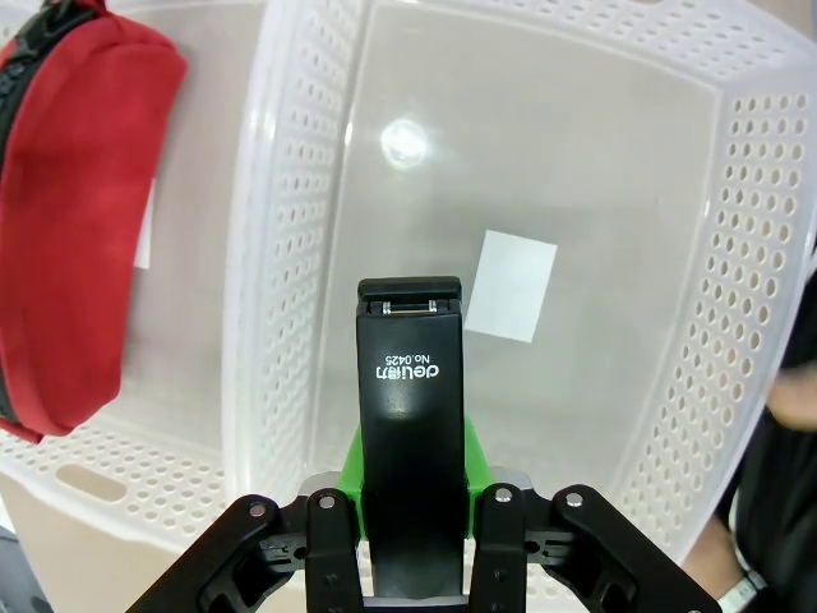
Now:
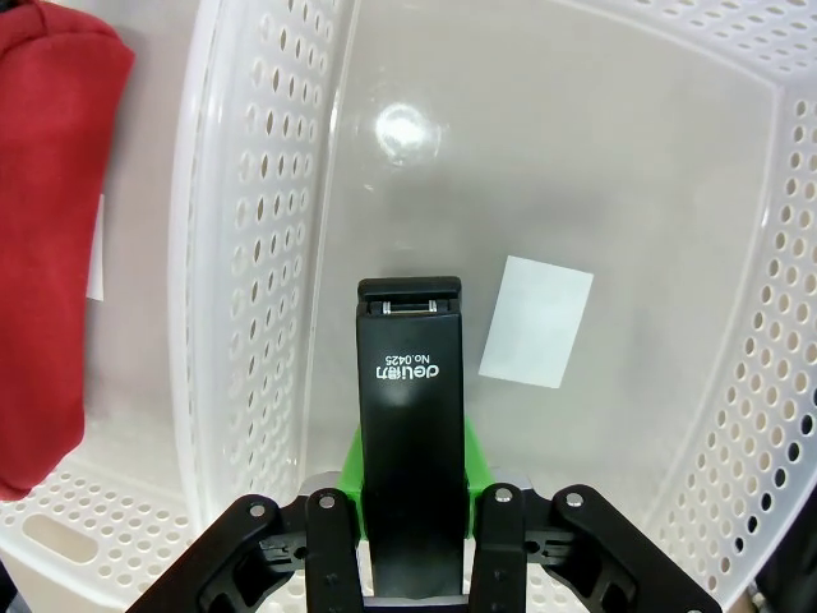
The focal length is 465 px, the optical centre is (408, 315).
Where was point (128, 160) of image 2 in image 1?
[178, 151]
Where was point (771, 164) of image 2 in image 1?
[713, 154]
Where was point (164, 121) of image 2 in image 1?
[210, 121]
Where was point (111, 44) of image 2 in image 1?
[171, 55]
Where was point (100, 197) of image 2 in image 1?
[152, 181]
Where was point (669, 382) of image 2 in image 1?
[629, 342]
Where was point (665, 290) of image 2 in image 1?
[620, 261]
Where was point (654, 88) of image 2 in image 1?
[606, 95]
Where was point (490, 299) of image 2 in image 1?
[473, 266]
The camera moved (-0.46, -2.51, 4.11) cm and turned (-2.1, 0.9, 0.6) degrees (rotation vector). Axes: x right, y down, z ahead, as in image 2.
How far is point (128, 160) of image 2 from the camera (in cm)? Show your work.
Same point in image 1: (178, 151)
Lens distortion: too large to triangulate
Estimated depth ~ 16.4 cm
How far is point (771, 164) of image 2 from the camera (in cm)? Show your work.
Same point in image 1: (713, 154)
Lens distortion: too large to triangulate
Estimated depth ~ 14.5 cm
